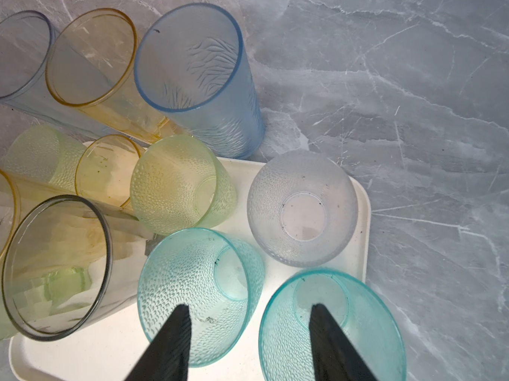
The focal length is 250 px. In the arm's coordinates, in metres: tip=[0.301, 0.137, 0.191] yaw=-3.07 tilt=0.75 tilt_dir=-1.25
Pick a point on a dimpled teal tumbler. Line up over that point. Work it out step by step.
Dimpled teal tumbler: pixel (376, 326)
Where the gripper would land: (275, 288)
Gap right in the picture ≈ 0.056 m
Gap up in the picture ≈ -0.017 m
Picture right, in the arm's axes = (cos(yaw), sin(yaw)) = (cos(-3.07), sin(-3.07)) = (-0.997, -0.072)
Picture up, in the arm's axes = (-sin(yaw), cos(yaw)) = (0.072, -0.997)
Move = gap right × picture right + gap up × picture up = 0.056 × (-0.997, -0.072) + (-0.017) × (0.072, -0.997) = (-0.057, 0.013) m
Target = tip + move = (0.301, 0.137) + (-0.057, 0.013) = (0.244, 0.150) m
Distance to move = √((-0.057)² + 0.013²) = 0.058 m
Lined up already (within 0.02 m)? 0.058 ≥ 0.02, so no
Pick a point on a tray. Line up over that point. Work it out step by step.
Tray: pixel (79, 368)
Where the gripper would land: (275, 288)
Gap right in the picture ≈ -0.242 m
Gap up in the picture ≈ -0.101 m
Picture right, in the arm's axes = (cos(yaw), sin(yaw)) = (cos(-3.07), sin(-3.07)) = (-0.997, -0.072)
Picture up, in the arm's axes = (-sin(yaw), cos(yaw)) = (0.072, -0.997)
Move = gap right × picture right + gap up × picture up = -0.242 × (-0.997, -0.072) + (-0.101) × (0.072, -0.997) = (0.234, 0.118) m
Target = tip + move = (0.301, 0.137) + (0.234, 0.118) = (0.535, 0.255) m
Distance to move = √(0.234² + 0.118²) = 0.262 m
Lined up already (within 0.02 m)? 0.262 ≥ 0.02, so no
